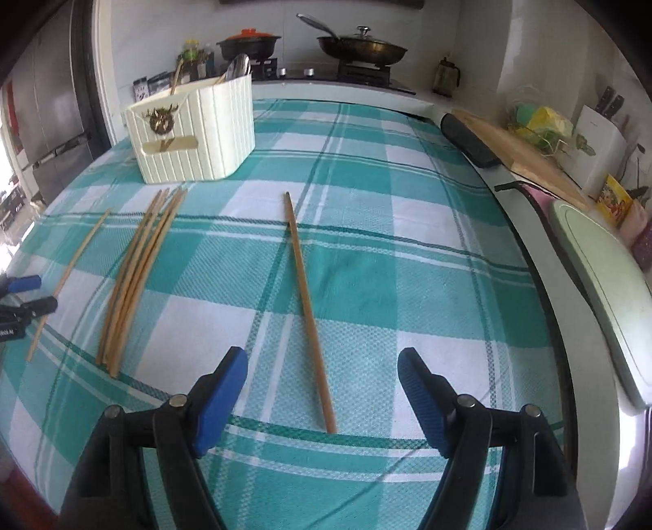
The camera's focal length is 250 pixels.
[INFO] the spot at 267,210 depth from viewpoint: 24.5 cm.
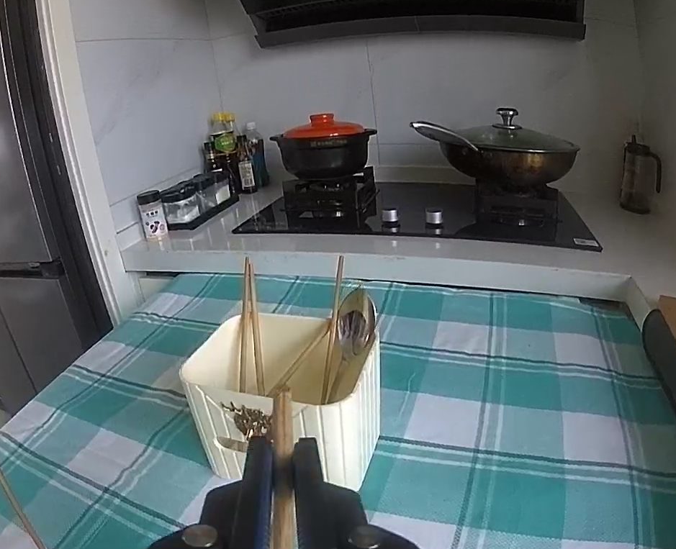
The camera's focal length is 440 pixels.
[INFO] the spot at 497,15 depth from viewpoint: 92.9 cm.
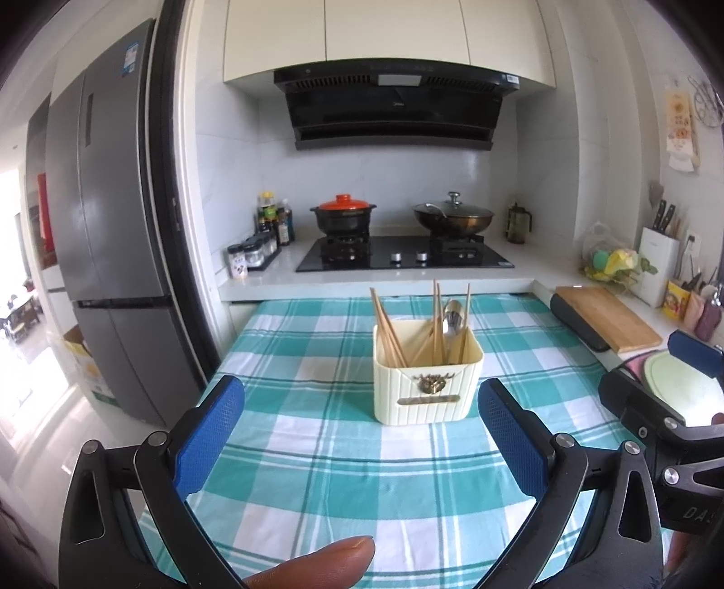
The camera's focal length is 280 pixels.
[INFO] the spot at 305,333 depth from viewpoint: 67.9 cm.
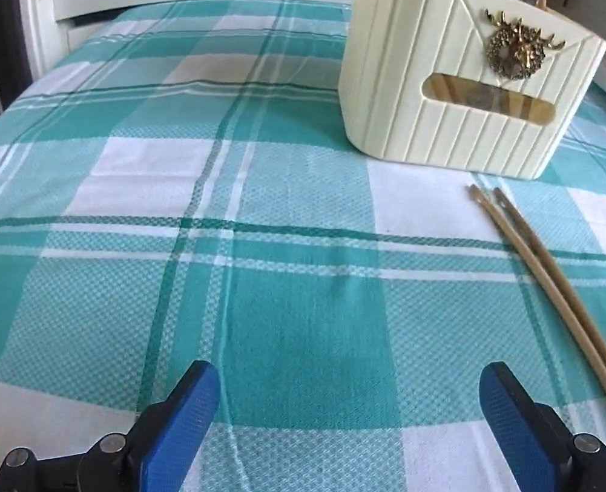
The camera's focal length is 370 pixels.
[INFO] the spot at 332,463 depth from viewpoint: 11.4 cm.
